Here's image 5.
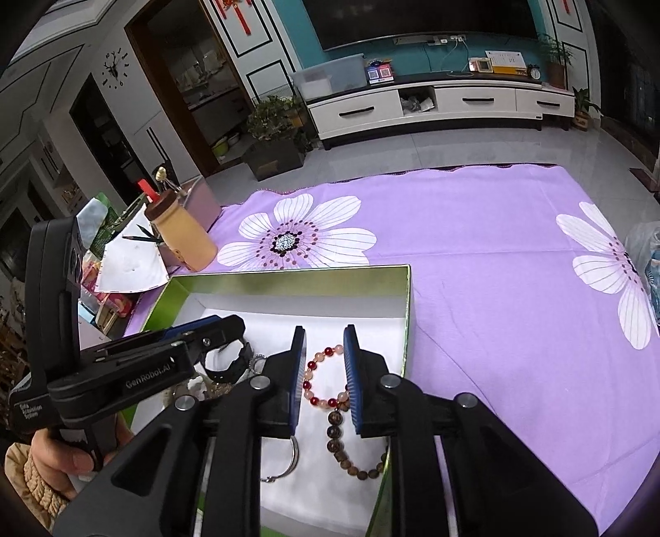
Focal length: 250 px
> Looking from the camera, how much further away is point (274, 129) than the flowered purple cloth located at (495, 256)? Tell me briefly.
Roughly 145.1 centimeters.
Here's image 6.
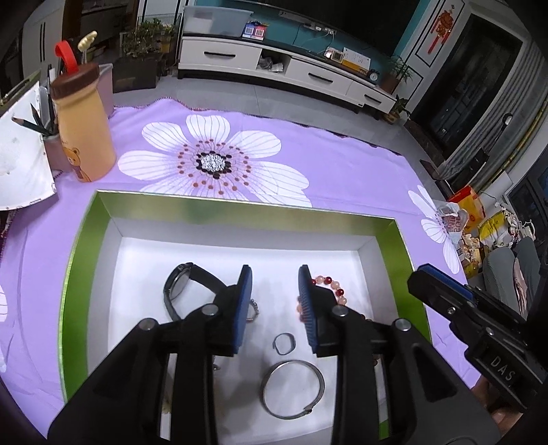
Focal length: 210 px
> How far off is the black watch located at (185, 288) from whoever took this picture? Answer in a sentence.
The camera is 16.9 centimeters from the black watch located at (185, 288).
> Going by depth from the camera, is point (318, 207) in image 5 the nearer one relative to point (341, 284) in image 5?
no
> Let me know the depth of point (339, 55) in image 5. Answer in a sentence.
The depth is 135.9 centimeters.
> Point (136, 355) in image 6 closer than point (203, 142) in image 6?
yes
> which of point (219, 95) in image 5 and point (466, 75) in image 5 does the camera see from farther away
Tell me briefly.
Point (219, 95) in image 5.
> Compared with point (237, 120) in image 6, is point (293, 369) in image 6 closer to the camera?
yes
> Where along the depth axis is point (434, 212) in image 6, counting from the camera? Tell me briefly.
Roughly 38.6 centimeters from the viewpoint.
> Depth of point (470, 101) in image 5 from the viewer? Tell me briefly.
Roughly 118.7 centimeters from the viewpoint.
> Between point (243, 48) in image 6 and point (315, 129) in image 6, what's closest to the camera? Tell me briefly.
Looks like point (315, 129) in image 6.
